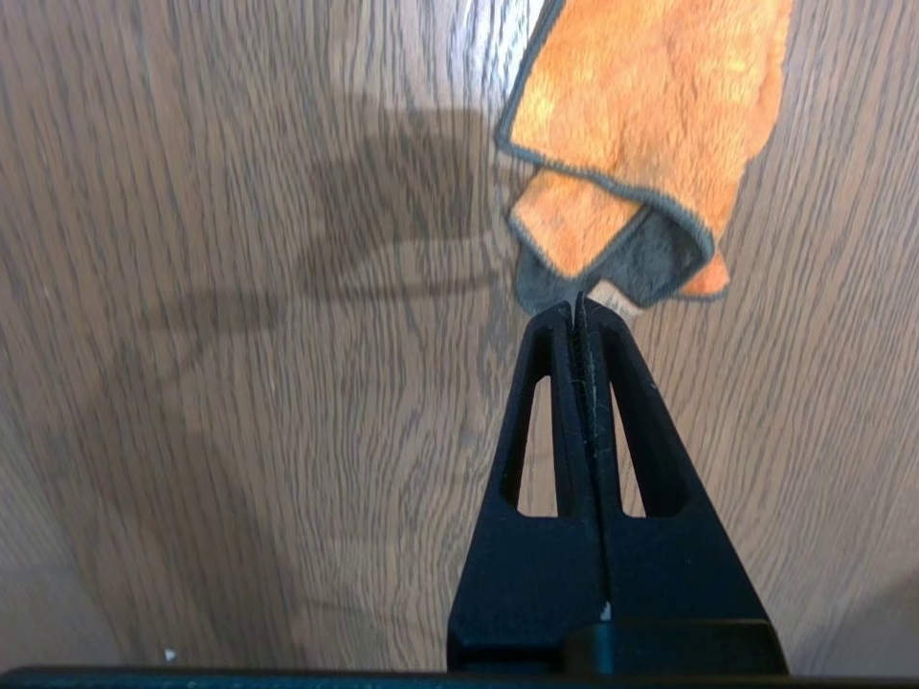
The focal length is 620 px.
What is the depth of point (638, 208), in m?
0.255
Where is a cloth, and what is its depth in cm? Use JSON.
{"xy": [639, 116], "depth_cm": 24.3}
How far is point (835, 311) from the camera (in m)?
0.318
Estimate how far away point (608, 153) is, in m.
0.252
